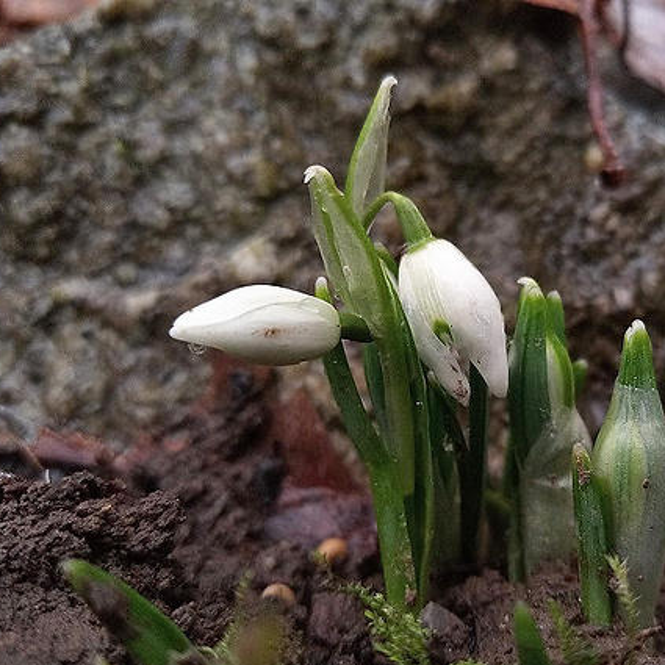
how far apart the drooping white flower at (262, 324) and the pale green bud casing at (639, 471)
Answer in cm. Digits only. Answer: 5.0
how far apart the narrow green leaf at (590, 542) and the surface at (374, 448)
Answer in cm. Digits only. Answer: 3.0
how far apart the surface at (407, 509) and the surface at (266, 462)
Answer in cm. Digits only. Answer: 3.9
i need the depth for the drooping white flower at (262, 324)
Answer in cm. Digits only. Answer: 17.6
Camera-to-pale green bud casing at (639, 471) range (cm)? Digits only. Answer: 18.9
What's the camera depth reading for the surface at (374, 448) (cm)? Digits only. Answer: 19.3
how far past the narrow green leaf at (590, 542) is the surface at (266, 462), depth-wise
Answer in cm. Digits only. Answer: 4.2
